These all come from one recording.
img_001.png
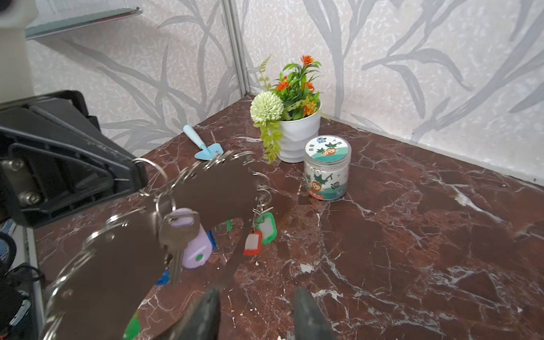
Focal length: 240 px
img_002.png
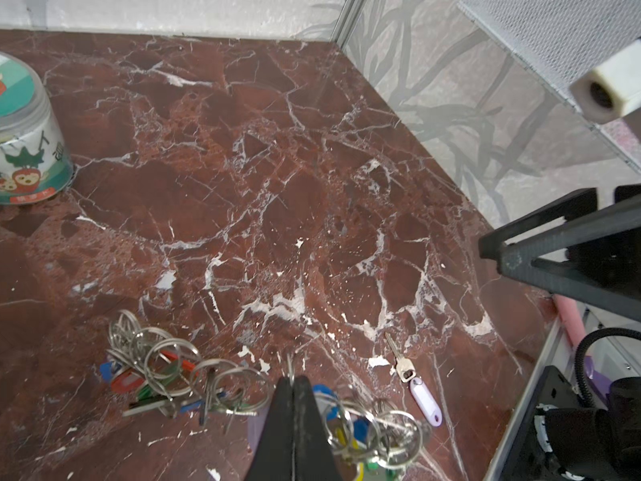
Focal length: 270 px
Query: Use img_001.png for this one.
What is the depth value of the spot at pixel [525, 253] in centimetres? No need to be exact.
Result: around 37 cm
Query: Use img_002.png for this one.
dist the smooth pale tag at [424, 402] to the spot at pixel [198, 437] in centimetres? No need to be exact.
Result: around 24 cm
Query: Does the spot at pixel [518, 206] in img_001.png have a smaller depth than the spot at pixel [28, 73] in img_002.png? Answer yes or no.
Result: no
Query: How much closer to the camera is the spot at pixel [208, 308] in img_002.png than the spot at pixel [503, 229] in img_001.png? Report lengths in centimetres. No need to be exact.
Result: 14 cm
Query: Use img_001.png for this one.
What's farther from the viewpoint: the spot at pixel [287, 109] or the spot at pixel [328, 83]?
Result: the spot at pixel [328, 83]
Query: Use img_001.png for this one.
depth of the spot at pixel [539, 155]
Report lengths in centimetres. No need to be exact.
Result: around 47 cm
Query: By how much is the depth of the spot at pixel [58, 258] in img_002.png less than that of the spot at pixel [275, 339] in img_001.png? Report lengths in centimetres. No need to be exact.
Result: 11 cm
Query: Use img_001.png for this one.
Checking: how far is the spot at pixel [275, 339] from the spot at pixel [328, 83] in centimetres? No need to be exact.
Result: around 58 cm
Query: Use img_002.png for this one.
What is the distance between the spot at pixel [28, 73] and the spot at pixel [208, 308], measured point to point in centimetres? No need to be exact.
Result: around 23 cm
